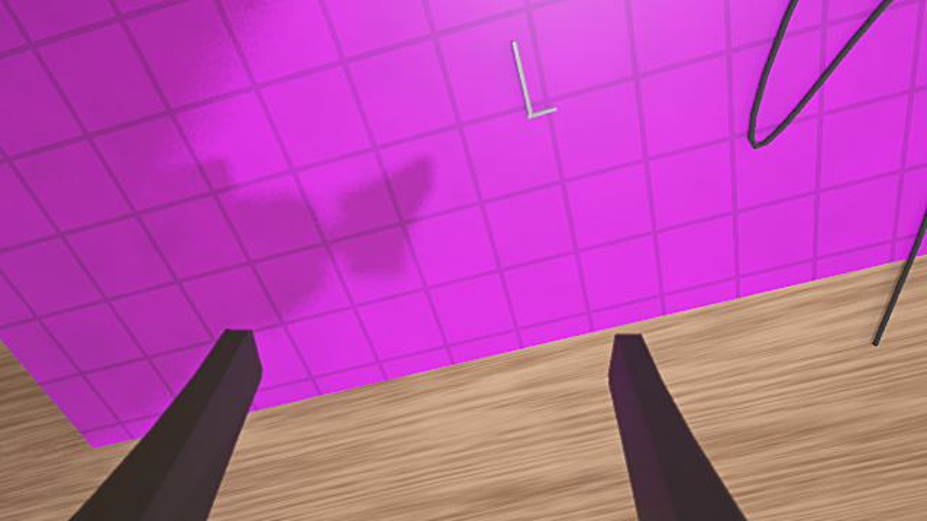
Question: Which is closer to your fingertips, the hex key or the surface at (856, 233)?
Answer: the hex key

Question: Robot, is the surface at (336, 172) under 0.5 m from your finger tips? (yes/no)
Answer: yes

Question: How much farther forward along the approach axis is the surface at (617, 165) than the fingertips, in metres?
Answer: 0.21 m

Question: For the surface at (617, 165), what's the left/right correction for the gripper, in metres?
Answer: right: 0.09 m

